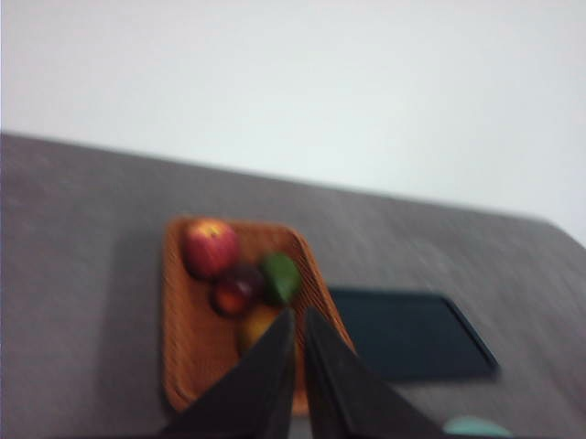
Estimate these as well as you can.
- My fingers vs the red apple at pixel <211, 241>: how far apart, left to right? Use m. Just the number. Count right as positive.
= -0.111
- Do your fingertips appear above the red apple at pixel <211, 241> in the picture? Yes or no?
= No
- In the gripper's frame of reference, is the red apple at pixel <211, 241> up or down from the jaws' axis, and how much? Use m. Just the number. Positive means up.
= -0.134
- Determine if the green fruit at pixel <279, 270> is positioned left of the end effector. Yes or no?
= Yes
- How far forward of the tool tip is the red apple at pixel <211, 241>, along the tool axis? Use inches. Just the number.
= 14.5
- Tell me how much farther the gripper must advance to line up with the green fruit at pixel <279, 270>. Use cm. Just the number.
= 36.7
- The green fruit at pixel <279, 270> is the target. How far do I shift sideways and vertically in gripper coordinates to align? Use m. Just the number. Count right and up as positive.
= [-0.027, -0.174]
